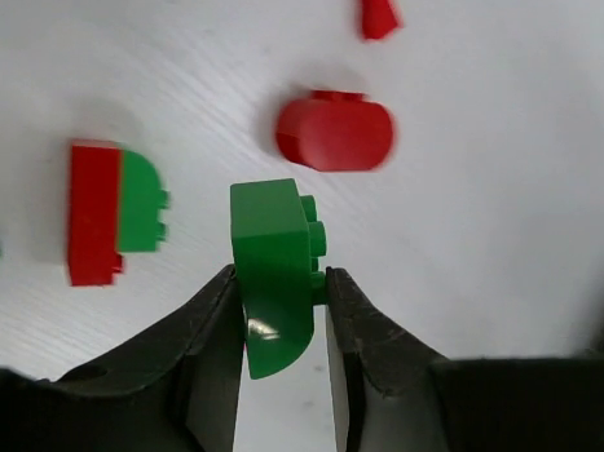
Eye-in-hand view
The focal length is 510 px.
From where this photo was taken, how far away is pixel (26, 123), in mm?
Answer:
228 millimetres.
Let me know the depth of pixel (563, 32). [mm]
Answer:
377 millimetres.
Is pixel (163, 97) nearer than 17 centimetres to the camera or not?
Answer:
No.
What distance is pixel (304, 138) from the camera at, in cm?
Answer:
26.2 centimetres.
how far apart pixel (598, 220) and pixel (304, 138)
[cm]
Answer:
34.0 centimetres.
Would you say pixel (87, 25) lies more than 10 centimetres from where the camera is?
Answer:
Yes.
